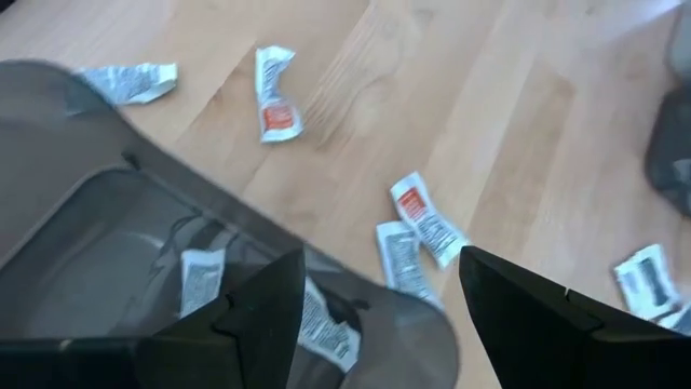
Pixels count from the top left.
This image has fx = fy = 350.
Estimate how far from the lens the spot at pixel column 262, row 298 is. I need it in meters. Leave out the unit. 0.072
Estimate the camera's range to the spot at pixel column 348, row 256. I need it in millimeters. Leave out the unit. 212
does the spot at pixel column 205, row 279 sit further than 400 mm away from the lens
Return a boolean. false
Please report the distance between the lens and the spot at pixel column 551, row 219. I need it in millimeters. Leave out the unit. 264
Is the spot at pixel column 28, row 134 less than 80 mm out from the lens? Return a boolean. false
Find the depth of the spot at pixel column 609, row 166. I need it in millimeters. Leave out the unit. 295
